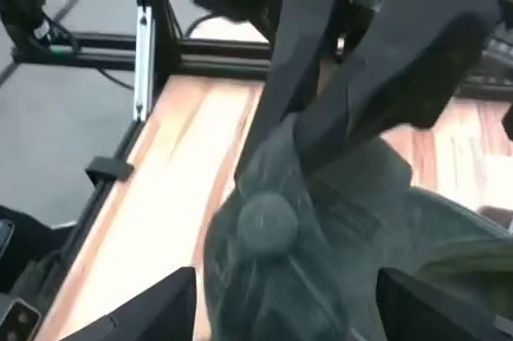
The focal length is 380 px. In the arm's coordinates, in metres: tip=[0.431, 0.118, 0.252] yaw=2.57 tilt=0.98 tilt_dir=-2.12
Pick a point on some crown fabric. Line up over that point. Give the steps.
Crown fabric: pixel (279, 183)
Going straight down, the gripper lands at: (288, 280)
Error right in the image ≈ -0.003 m
Error up in the image ≈ 0.021 m
Image right, in the arm's axes = (cos(yaw), sin(yaw)) = (cos(2.57), sin(2.57)) = (-0.841, 0.541)
Image up, in the arm's axes = (-sin(yaw), cos(yaw)) = (-0.541, -0.841)
Move = error right · image right + error up · image up = -0.003 · (-0.841, 0.541) + 0.021 · (-0.541, -0.841) = (-0.009, -0.019) m
New position = tip + move = (0.431, 0.118) + (-0.009, -0.019) = (0.422, 0.099) m
Distance to move = √((-0.009)² + (-0.019)²) = 0.021 m
Lined up to begin with (within 0.02 m)? 0.021 ≥ 0.02, so no
